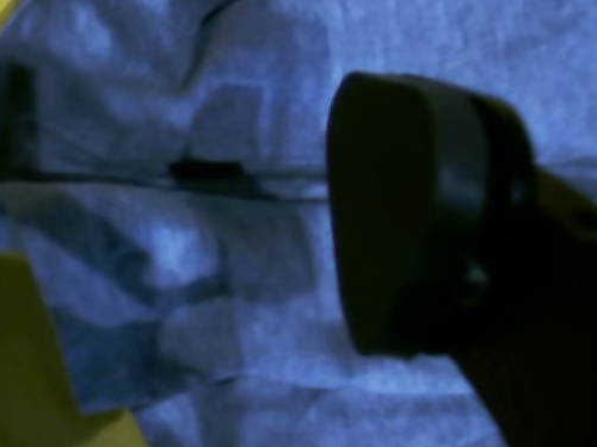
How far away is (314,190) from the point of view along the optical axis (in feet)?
0.55

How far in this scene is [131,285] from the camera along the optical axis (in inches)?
6.45

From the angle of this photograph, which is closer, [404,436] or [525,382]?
[525,382]

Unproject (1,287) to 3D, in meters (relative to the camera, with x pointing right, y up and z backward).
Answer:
(-0.090, -0.020, -0.187)

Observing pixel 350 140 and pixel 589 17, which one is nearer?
pixel 350 140

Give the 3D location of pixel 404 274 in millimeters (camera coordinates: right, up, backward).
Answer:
(11, -6, -81)

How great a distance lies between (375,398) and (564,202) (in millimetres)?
113

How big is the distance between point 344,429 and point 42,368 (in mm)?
91

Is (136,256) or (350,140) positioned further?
(136,256)

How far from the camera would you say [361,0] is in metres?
0.16

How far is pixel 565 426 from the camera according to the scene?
0.08 m

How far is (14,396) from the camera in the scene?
194mm

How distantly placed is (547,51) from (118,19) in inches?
4.16

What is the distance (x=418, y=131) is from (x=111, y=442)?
162 mm

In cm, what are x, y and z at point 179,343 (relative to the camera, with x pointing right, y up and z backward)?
(-3.2, -3.2, -17.2)

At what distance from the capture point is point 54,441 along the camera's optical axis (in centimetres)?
19.9

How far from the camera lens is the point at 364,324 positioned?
9.0 centimetres

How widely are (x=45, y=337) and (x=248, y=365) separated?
6.6cm

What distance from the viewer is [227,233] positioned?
165mm

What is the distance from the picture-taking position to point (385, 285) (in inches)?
3.35

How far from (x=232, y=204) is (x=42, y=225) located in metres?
0.05
